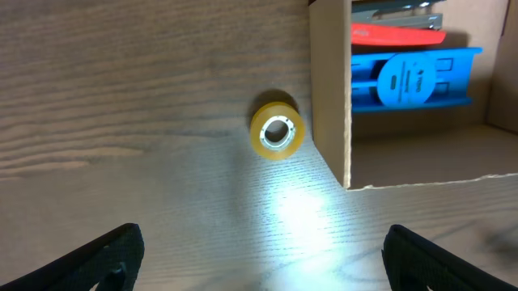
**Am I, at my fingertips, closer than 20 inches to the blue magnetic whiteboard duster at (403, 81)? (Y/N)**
Y

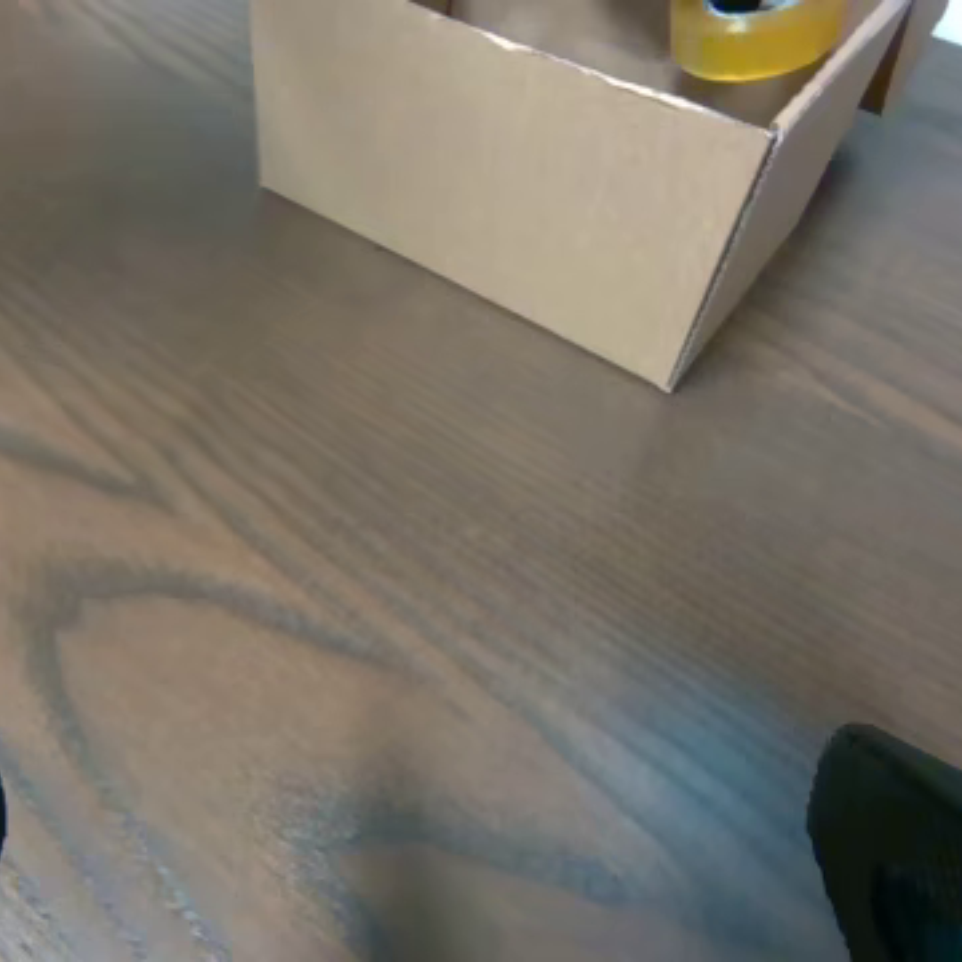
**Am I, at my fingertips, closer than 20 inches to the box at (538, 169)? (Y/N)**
Y

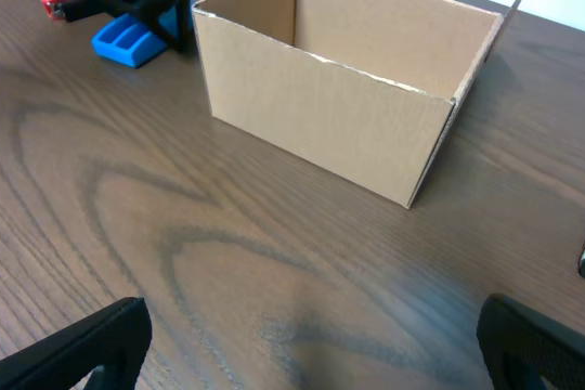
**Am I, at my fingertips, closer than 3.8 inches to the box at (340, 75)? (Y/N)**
N

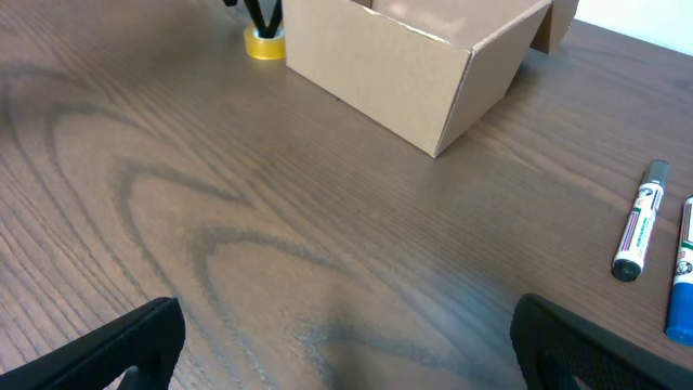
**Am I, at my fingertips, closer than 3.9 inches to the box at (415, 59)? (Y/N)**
N

